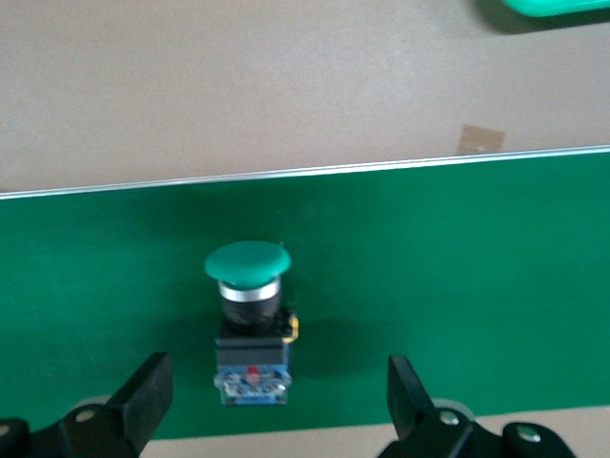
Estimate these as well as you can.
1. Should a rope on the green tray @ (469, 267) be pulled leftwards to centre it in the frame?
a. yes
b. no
a. yes
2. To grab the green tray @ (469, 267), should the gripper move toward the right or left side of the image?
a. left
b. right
b. right
